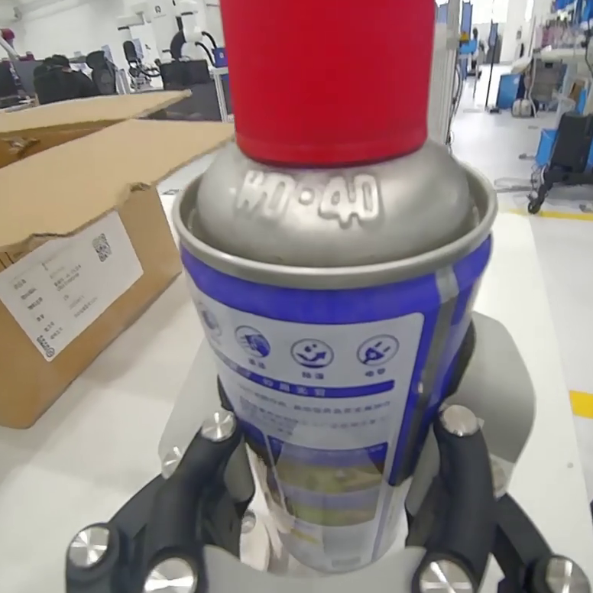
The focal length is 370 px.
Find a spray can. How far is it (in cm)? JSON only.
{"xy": [335, 239], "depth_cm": 5.6}
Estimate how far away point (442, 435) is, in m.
0.08
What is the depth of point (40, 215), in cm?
16.6
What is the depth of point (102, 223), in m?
0.31
